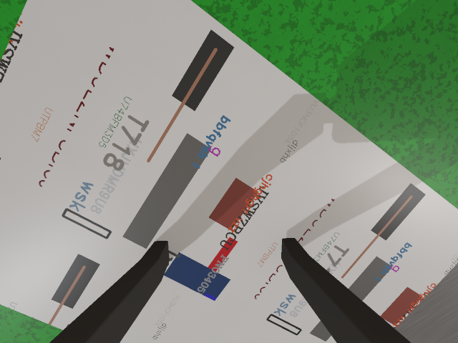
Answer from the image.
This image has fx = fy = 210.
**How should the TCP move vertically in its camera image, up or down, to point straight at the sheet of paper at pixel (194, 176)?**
Up

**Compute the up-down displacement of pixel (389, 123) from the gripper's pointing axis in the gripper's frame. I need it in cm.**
7.7 cm up

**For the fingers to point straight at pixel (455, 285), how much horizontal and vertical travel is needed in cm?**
16.8 cm right, 3.9 cm down

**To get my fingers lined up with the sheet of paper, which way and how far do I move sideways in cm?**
1.8 cm left

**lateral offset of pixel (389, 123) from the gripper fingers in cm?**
9.6 cm right

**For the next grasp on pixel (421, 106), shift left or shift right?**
Right

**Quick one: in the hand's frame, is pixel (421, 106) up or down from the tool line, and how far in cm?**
8.6 cm up

